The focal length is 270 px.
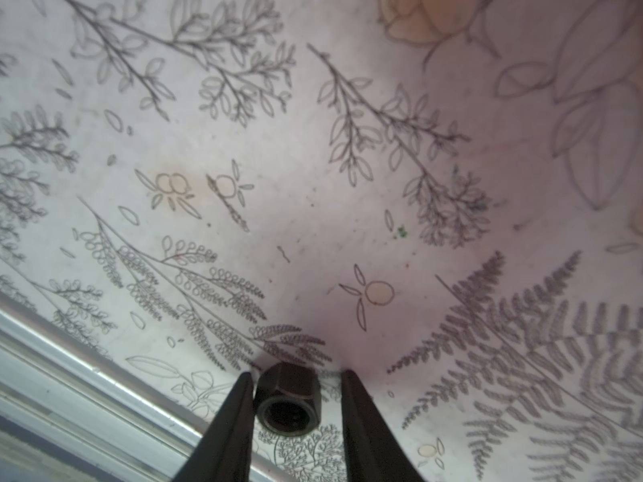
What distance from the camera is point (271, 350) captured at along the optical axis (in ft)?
0.307

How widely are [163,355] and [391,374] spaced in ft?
0.270

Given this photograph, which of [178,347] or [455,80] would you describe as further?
[178,347]

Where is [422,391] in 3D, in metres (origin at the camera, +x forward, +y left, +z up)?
(0.100, -0.035, -0.049)

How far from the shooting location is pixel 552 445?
109 millimetres

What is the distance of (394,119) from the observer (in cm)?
6.3

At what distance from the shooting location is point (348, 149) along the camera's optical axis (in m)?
0.066

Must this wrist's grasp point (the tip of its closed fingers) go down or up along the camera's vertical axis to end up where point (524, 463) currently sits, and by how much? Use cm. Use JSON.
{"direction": "down", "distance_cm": 3.2}

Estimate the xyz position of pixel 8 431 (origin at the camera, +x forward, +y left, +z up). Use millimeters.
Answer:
(110, 141, -80)

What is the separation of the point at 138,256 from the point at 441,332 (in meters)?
0.097

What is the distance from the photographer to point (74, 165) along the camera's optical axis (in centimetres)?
6.7

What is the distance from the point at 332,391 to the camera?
0.101m

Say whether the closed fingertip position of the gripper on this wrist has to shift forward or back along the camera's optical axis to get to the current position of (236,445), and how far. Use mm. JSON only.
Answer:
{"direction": "back", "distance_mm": 24}

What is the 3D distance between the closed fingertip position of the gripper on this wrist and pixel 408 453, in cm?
5.6

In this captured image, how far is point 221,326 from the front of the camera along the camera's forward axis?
9.0 centimetres

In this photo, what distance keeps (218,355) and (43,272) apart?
64mm

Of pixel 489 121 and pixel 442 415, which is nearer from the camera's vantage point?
pixel 489 121

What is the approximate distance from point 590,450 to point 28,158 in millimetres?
206

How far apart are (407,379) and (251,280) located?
0.206 ft

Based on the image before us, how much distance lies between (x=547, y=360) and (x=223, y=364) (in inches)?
4.21

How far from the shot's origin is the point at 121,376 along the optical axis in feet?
0.328

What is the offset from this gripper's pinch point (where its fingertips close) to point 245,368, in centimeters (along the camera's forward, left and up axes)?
(0.2, 2.0, 0.5)

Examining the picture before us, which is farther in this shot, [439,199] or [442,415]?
[442,415]

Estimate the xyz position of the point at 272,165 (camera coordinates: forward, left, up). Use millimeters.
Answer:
(68, 13, 18)

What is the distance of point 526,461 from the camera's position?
0.373 ft
